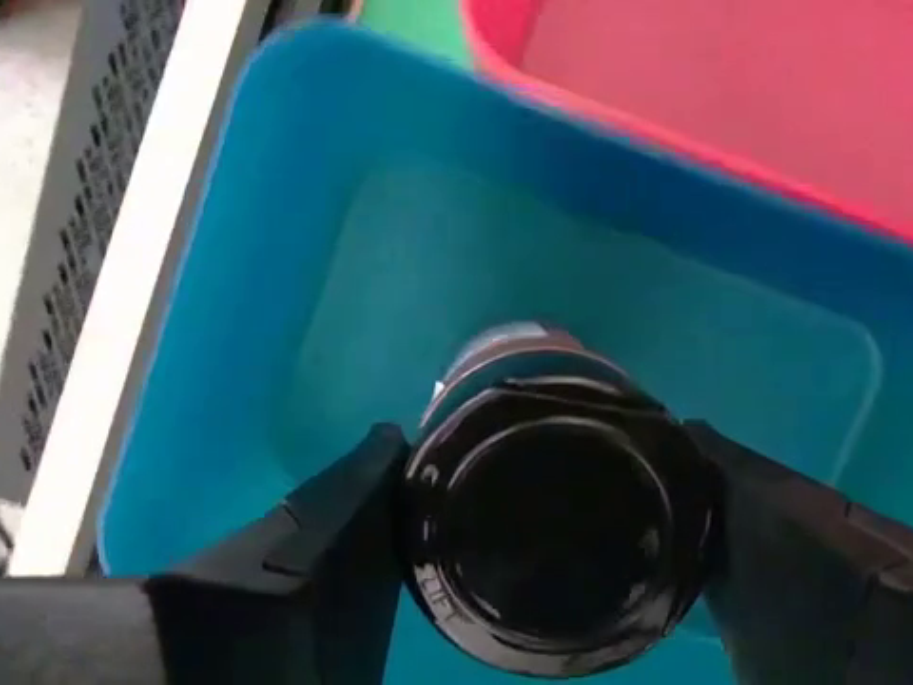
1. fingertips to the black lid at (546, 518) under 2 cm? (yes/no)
No
